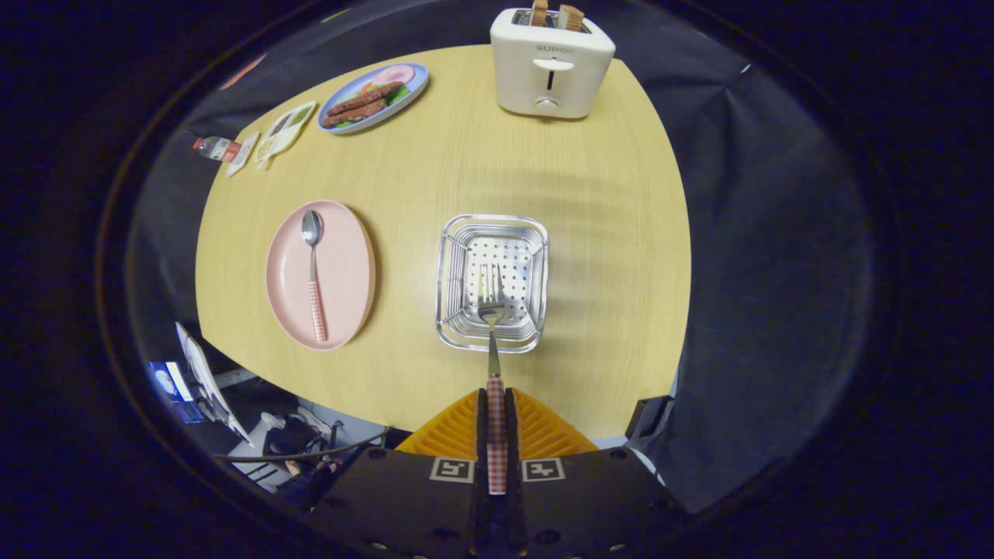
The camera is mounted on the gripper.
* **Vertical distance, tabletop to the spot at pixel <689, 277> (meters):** 0.000
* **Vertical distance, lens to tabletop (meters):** 0.270
